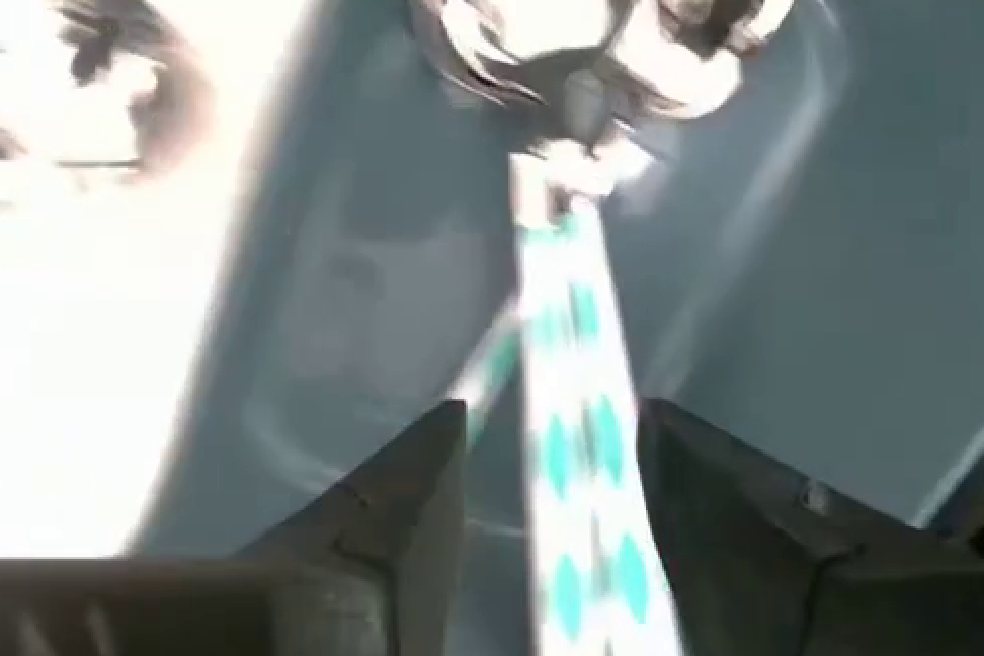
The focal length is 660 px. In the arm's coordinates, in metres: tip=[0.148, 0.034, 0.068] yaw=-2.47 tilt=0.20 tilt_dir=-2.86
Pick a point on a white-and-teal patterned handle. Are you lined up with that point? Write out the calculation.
White-and-teal patterned handle: pixel (569, 349)
Where the gripper would land: (473, 260)
Error right in the image ≈ 0.018 m
Error up in the image ≈ -0.010 m
Image right, in the arm's axes = (cos(yaw), sin(yaw)) = (cos(-2.47), sin(-2.47)) = (-0.783, -0.622)
Image up, in the arm's axes = (-sin(yaw), cos(yaw)) = (0.622, -0.783)
Move = error right × image right + error up × image up = 0.018 × (-0.783, -0.622) + (-0.010) × (0.622, -0.783) = (-0.020, -0.003) m
Goal = tip + move = (0.148, 0.034) + (-0.020, -0.003) = (0.128, 0.031) m
Length of the move = √((-0.020)² + (-0.003)²) = 0.02022 m
Lined up (within 0.02 m)? 0.02022 ≥ 0.02, so no
